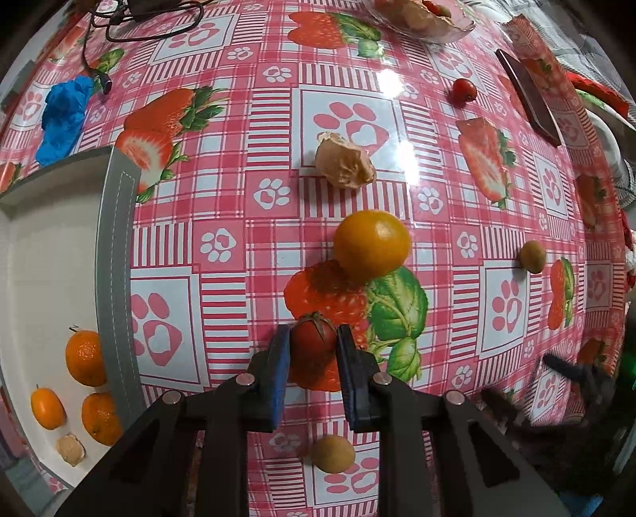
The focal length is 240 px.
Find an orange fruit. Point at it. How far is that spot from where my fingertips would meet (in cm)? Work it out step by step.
Where the fingertips would meet: at (311, 334), depth ≈ 13.1 cm
Orange fruit: at (372, 243), depth ≈ 10.2 cm
Forward = object depth - fingertip depth = 10.2 - 13.1 = -2.9 cm
Right of the fingertips ≈ 2.6 cm
Down from the fingertips ≈ -4.7 cm
Distance = sqrt(forward^2 + right^2 + down^2) = sqrt((-2.9)^2 + 2.6^2 + (-4.7)^2) = 6.1 cm
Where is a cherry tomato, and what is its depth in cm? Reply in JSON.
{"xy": [313, 338], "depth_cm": 10.8}
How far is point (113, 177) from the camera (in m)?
0.087
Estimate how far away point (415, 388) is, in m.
0.135
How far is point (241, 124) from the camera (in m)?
0.124
